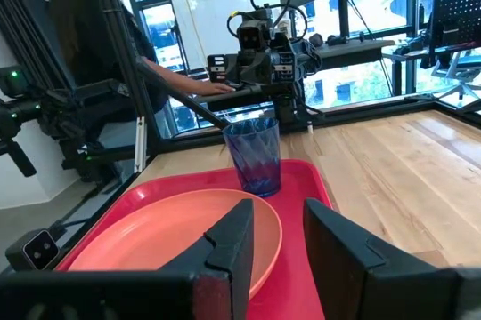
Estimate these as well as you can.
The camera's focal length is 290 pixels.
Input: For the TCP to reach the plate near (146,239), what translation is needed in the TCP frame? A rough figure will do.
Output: 16 centimetres to the left, then 19 centimetres down, then 25 centimetres forward
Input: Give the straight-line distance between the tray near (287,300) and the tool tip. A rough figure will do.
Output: about 21 centimetres
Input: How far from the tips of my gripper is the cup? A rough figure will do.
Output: about 32 centimetres
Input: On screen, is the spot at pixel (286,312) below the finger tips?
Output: yes
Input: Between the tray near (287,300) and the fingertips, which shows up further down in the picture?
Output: the tray near (287,300)
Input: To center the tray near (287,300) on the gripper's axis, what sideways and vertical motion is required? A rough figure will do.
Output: 2 centimetres to the right, then 17 centimetres down
